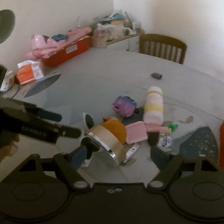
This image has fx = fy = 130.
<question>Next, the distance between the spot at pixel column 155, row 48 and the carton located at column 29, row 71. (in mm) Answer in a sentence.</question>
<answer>Measured point to point, the spot at pixel column 155, row 48 and the carton located at column 29, row 71 are 1071mm apart.</answer>
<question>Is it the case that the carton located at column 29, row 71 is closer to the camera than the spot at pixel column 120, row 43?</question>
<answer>Yes</answer>
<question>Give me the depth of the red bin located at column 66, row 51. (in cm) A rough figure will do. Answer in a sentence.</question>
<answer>The red bin located at column 66, row 51 lies at roughly 63cm from the camera.</answer>
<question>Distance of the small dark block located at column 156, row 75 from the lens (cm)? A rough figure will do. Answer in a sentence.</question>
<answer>The small dark block located at column 156, row 75 sits 42cm from the camera.</answer>
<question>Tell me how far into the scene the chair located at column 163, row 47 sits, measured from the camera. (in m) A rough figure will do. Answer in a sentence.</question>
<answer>The range from the camera to the chair located at column 163, row 47 is 1.02m.</answer>
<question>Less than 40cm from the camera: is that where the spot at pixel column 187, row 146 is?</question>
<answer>Yes</answer>
